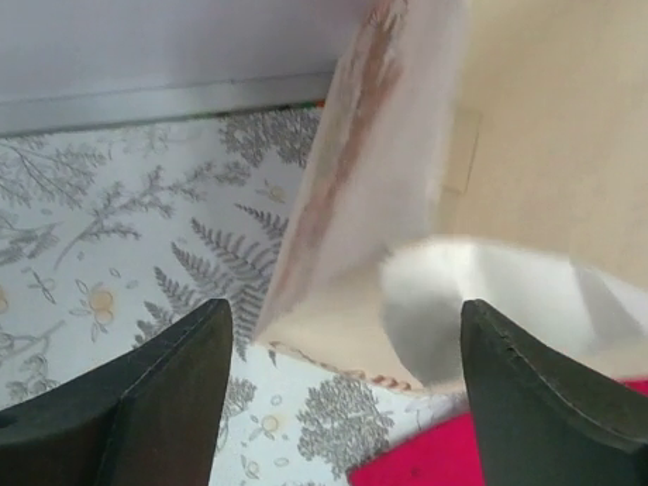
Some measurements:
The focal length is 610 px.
<question>hey which is further back, pixel 59,399 or pixel 210,448
Format: JSON</question>
<answer>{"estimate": "pixel 210,448"}</answer>
<question>In this photo, does pixel 241,431 lie less than 6.3 in from the point the shot was taken from? Format: JSON</question>
<answer>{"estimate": false}</answer>
<question>Could you estimate how far pixel 23,338 is from the camera, in inches? Format: JSON</question>
<answer>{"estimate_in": 13.7}</answer>
<question>Check which of pixel 159,441 and pixel 326,33 is farther from the camera. Format: JSON</question>
<answer>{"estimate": "pixel 326,33"}</answer>
